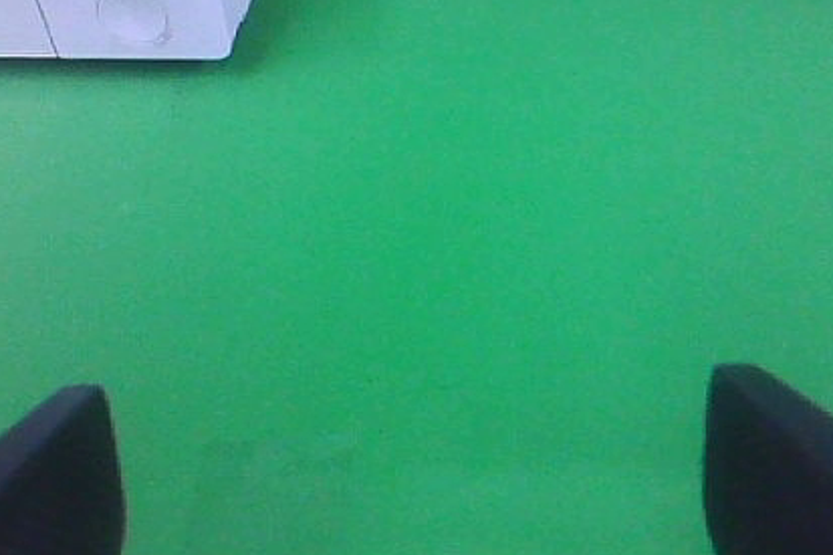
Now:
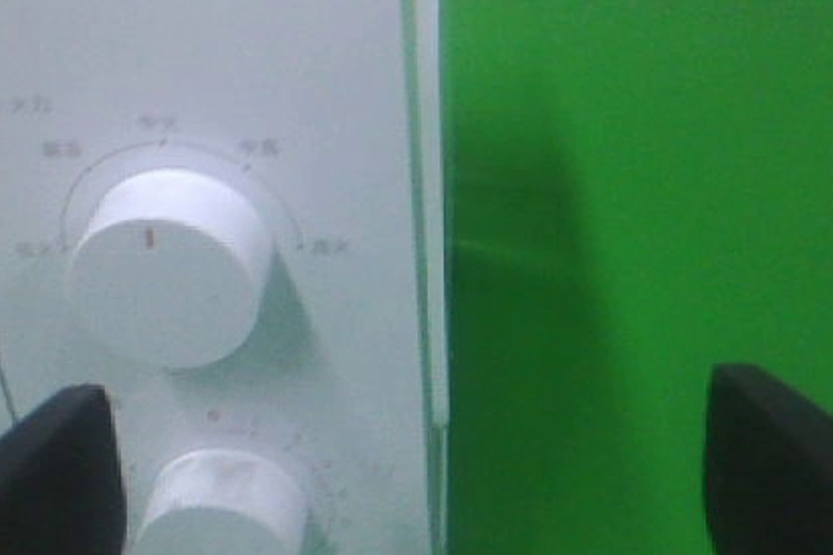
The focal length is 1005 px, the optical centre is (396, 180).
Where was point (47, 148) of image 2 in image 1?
out of view
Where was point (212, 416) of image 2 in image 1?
out of view
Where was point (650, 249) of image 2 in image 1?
out of view
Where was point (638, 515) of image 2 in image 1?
out of view
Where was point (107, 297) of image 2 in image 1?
out of view
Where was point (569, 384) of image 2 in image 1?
out of view
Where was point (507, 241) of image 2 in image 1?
out of view
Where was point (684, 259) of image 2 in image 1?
out of view
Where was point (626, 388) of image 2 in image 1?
out of view
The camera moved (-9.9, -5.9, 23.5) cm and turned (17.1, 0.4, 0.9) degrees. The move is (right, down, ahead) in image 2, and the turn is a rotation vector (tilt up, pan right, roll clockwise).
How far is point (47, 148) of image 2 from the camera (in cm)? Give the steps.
Match in image 1: out of view, so can't triangulate
Depth ≈ 19.3 cm
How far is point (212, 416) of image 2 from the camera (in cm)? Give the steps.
Match in image 1: out of view, so can't triangulate
Depth ≈ 22.2 cm
